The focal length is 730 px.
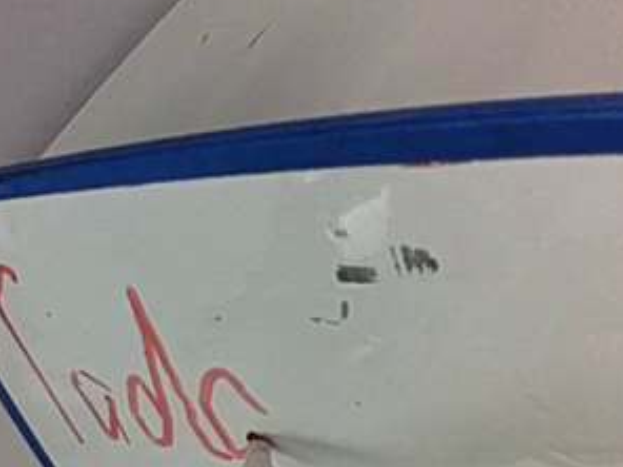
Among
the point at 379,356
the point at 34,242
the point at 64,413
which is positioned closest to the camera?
the point at 379,356

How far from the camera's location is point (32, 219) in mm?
136

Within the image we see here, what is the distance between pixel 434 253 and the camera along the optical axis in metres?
0.092

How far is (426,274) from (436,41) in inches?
14.82

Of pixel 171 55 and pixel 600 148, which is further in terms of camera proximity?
pixel 171 55

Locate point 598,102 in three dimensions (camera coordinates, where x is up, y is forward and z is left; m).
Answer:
(0.014, 0.073, -0.031)

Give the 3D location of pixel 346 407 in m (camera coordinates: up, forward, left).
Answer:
(-0.028, 0.117, -0.006)

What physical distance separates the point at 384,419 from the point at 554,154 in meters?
0.055

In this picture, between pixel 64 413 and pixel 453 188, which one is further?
pixel 64 413

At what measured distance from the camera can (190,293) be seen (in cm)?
12.2

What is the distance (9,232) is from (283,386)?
6.7 cm

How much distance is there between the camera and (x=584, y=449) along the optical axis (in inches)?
3.76

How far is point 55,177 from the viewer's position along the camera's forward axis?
0.406ft

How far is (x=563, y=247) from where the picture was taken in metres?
0.082

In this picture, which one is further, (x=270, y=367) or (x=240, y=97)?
(x=240, y=97)

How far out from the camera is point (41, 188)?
0.128 m

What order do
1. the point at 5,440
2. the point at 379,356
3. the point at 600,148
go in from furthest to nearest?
the point at 5,440 → the point at 379,356 → the point at 600,148

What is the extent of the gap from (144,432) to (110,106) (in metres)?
0.487

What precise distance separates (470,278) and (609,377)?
0.074 ft

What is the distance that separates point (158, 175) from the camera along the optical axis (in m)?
0.110

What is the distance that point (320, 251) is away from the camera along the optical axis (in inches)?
4.00

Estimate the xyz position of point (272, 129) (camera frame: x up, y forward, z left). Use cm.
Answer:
(1.4, 9.8, 0.5)
